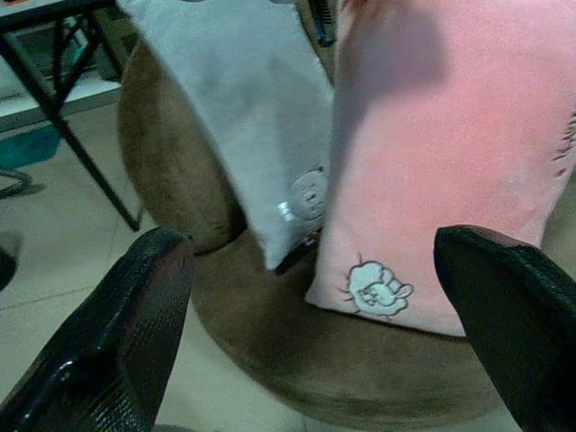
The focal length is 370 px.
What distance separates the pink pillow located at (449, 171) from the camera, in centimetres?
31 centimetres
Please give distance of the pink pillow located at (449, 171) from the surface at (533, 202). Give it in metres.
0.08 metres
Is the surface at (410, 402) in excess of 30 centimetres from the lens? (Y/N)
Y
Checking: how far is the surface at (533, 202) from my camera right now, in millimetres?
314 millimetres
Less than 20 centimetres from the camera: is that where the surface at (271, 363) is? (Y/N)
N
